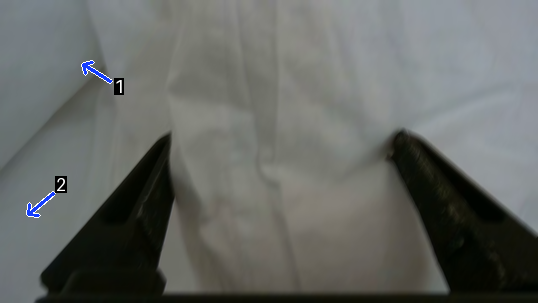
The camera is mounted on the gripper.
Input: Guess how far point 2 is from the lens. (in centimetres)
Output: ~17.2 centimetres.
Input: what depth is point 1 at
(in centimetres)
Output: ~16.5 centimetres.
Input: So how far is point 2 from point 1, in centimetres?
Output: ~10.2 centimetres.
